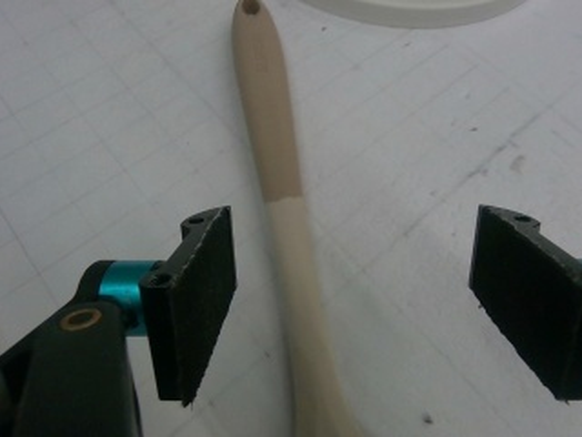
Q1. Camera distance of the surface at [280, 412]? No need to be exact.
A1. Roughly 133 mm.

Q2. Say the depth of the surface at [164, 168]. No need to be exact.
A2. Roughly 172 mm.

Q3. Work out how far the surface at [133, 132] is from the surface at [280, 412]. No need to be exact.
A3. Roughly 132 mm.

Q4. Depth to the surface at [462, 290], please. No need to be exact.
A4. Roughly 148 mm.

